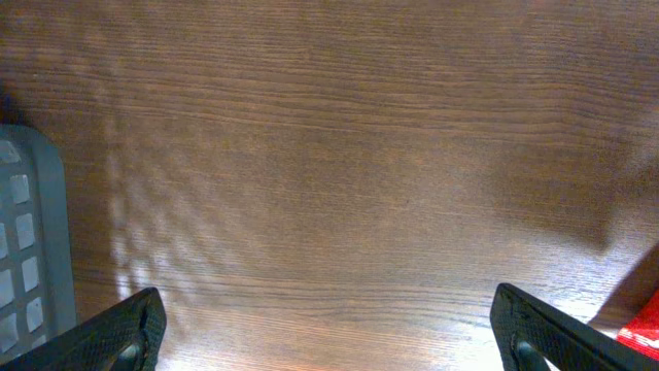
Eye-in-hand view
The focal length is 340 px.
### Estimate how much forward motion is left before the fingertips draw level with the red snack bag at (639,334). Answer in inches.
4.7

### Please give the horizontal and the vertical move that line up the jaws with the red snack bag. Answer in inches. Positive means left and up.
[-10.0, -6.1]

